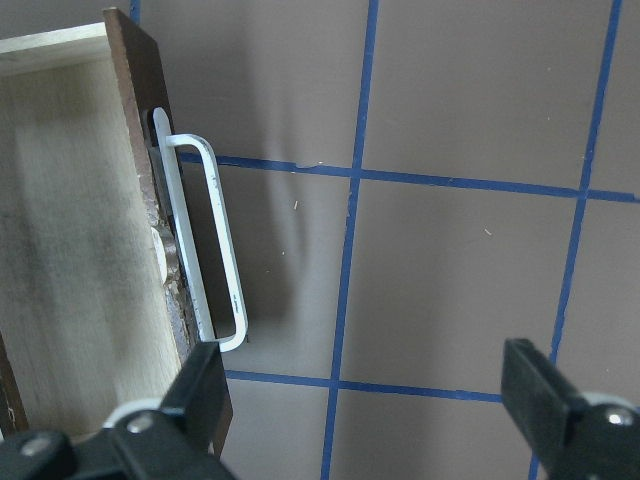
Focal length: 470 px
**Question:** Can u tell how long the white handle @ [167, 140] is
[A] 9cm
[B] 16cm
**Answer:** B

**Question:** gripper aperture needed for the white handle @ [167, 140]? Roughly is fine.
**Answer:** 4cm

